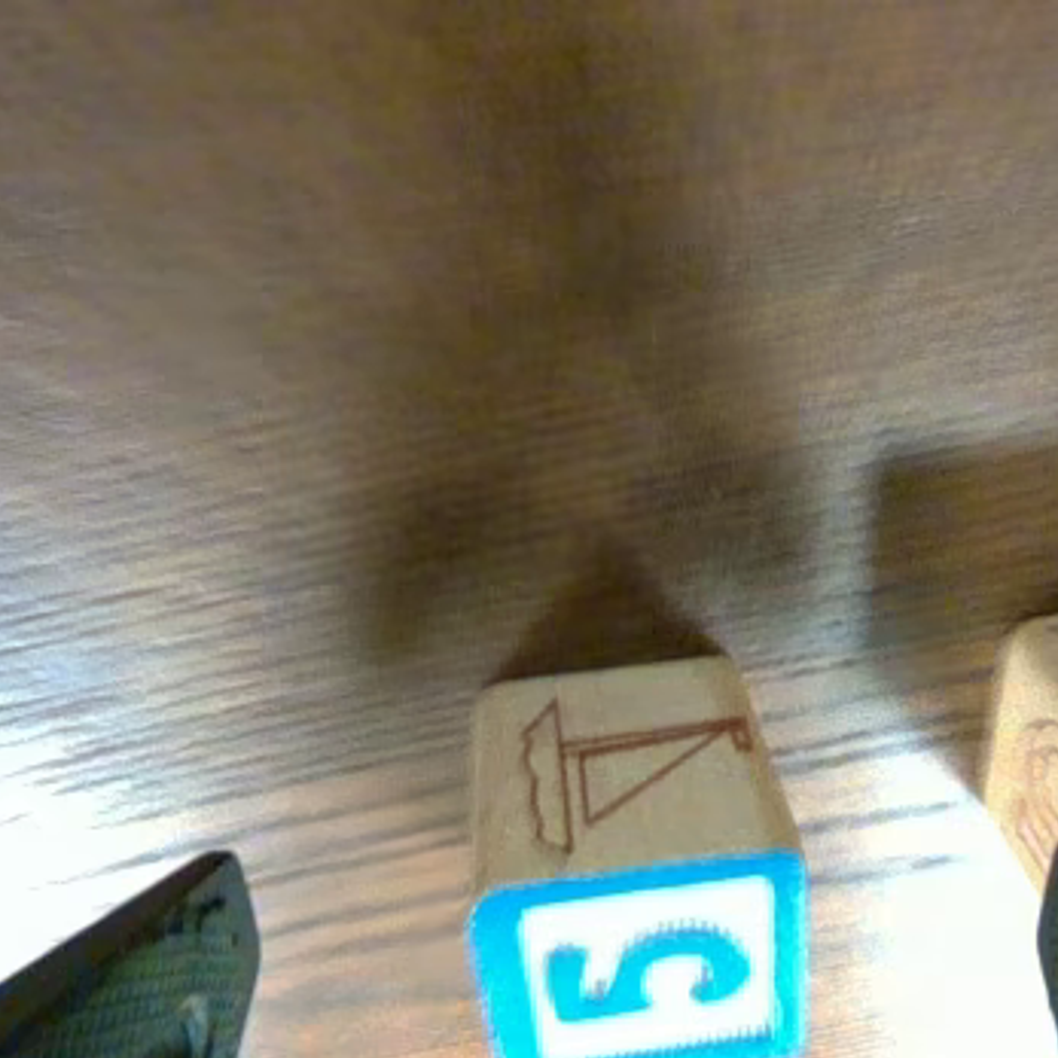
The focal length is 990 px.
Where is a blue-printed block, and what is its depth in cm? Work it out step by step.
Position in the image: (641, 961)
Endpoints: (482, 999), (802, 956)
Size in the image = sqrt((802 - 482)^2 + (999 - 956)^2) = 323 px
Real size ≈ 2.9 cm
Distance = focal length * real size / size in the image = 990 * 2.9 / 323 = 8.9 cm
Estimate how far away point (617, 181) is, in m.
0.09
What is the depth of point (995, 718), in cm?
12.0
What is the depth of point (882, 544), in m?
0.11
